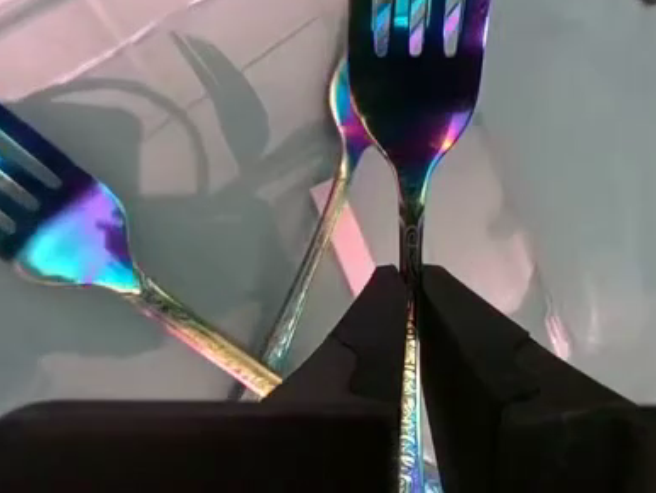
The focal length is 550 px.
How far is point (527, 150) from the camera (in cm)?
19.5
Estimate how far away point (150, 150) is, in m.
0.138
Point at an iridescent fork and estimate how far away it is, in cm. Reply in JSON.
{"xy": [41, 220], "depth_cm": 12.2}
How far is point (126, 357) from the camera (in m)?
0.139
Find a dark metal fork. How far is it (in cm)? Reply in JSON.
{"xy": [412, 90], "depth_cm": 10.2}
